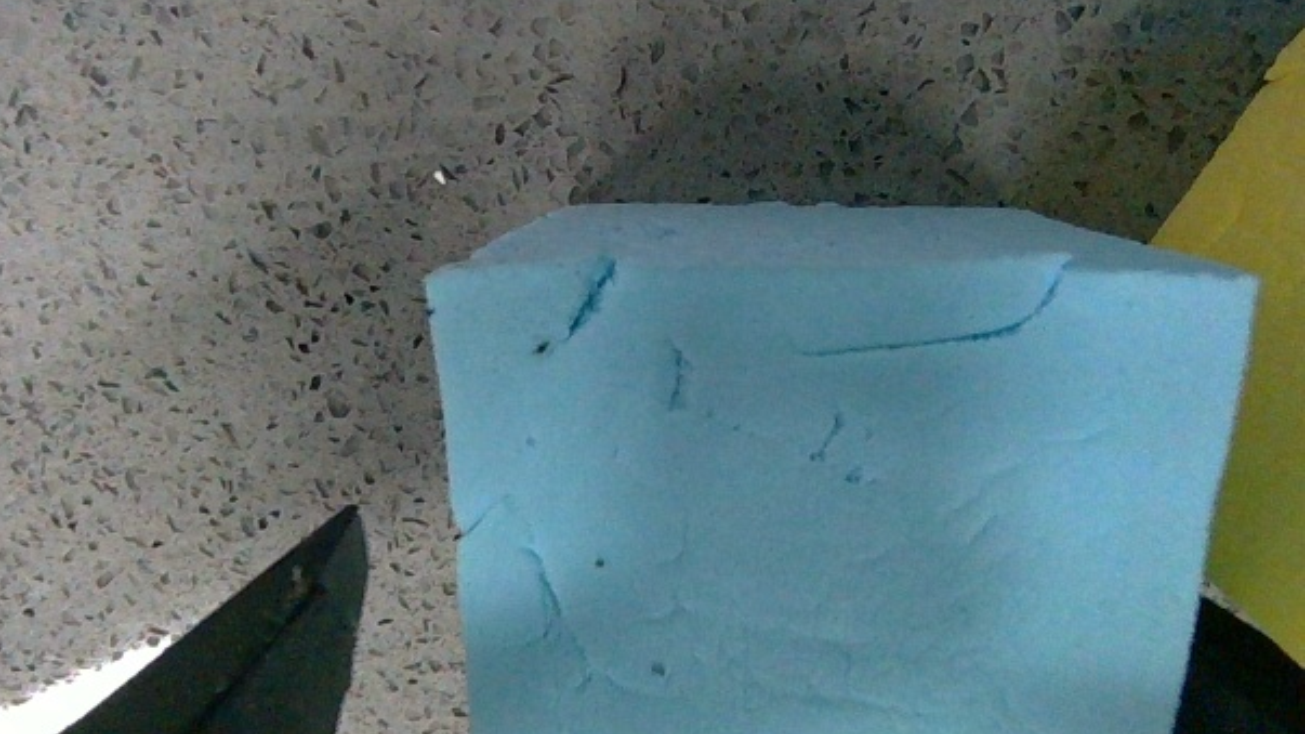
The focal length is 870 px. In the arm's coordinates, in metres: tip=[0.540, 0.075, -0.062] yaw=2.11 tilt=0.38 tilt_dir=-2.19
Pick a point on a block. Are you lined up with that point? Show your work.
Block: at (840, 542)
Where the gripper would land: (681, 526)
Offset right in the picture: about 0.014 m
Offset up in the picture: about 0.012 m
Picture right, in the arm's axes = (cos(yaw), sin(yaw)) = (cos(2.11), sin(2.11)) = (-0.513, 0.858)
Picture up, in the arm's axes = (-sin(yaw), cos(yaw)) = (-0.858, -0.513)
Move = offset right * picture right + offset up * picture up = 0.014 * (-0.513, 0.858) + 0.012 * (-0.858, -0.513) = (-0.017, 0.006) m
Goal = tip + move = (0.540, 0.075) + (-0.017, 0.006) = (0.523, 0.081) m
Length of the move = sqrt((-0.017)^2 + 0.006^2) = 0.018 m
Lined up (within 0.02 m)? 0.018 < 0.02, so yes
